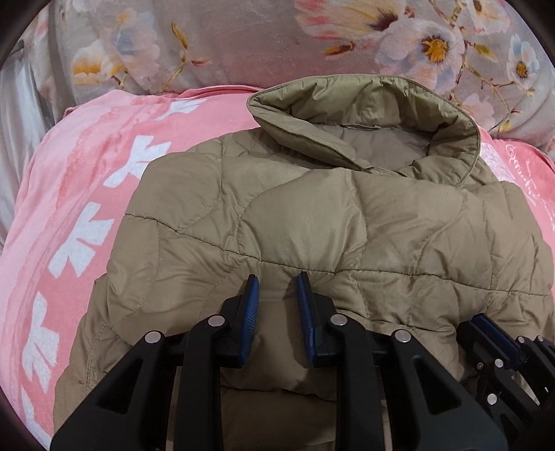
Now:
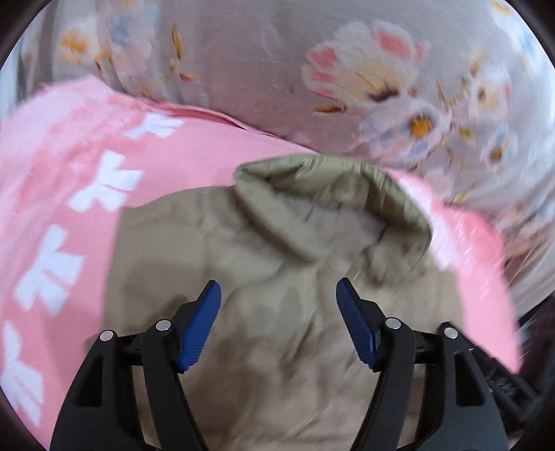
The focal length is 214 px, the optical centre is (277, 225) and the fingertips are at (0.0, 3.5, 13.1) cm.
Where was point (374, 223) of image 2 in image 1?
[416, 140]
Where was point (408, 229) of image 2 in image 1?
[452, 130]
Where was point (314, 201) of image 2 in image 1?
[344, 125]
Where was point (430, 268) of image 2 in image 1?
[492, 180]
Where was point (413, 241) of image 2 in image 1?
[462, 142]
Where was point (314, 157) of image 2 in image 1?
[328, 78]
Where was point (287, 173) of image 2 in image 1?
[304, 96]
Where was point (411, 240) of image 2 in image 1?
[459, 142]
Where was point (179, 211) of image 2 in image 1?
[202, 152]
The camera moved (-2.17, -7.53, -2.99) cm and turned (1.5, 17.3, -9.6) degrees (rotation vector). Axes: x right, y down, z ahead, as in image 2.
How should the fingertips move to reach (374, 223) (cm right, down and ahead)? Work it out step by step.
Same point in image 1: (416, 140)
Lens distortion: too large to triangulate
Depth by eye ≈ 29.0 cm
Right of the camera ≈ 14.2 cm
Down from the camera ≈ -0.2 cm
From the fingertips = (right, down, depth) - fingertips = (14.2, -0.2, 29.0) - (0.0, 3.5, 13.1) = (14.2, -3.7, 15.9) cm
Between the fingers? no
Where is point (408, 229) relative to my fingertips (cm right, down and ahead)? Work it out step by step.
Same point in image 1: (452, 130)
Lens distortion: too large to triangulate
Depth by eye ≈ 24.6 cm
Right of the camera ≈ 17.5 cm
Down from the camera ≈ 0.6 cm
From the fingertips = (right, down, depth) - fingertips = (17.5, 0.6, 24.6) - (0.0, 3.5, 13.1) = (17.5, -2.9, 11.5) cm
Between the fingers? no
